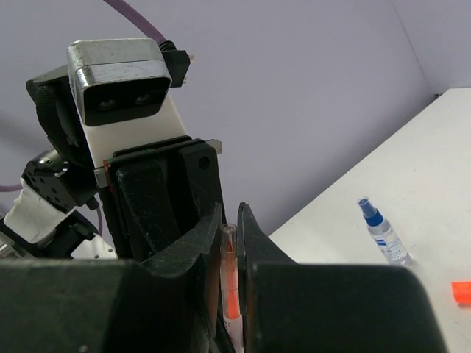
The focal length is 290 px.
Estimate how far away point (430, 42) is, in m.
0.69
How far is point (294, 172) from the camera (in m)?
0.75
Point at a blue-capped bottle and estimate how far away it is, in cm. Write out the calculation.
Location: (383, 232)
Endpoints: (374, 239), (392, 227)
Apparent span = √((392 - 374)² + (239 - 227)²) = 22 px
Actual span ≈ 3.0 cm
Distance from the camera = focal length × actual span / apparent span = 290 × 3.0 / 22 = 39.5 cm
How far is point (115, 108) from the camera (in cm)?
14.4
